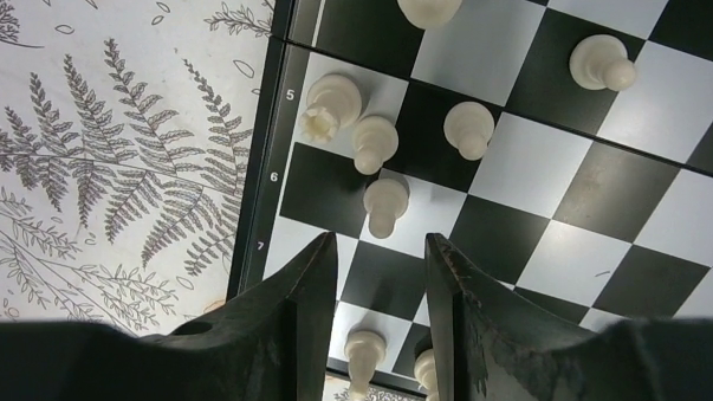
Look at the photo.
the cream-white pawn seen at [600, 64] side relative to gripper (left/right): Right
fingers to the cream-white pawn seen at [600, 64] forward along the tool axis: 3 cm
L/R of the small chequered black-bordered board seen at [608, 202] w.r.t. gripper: Right
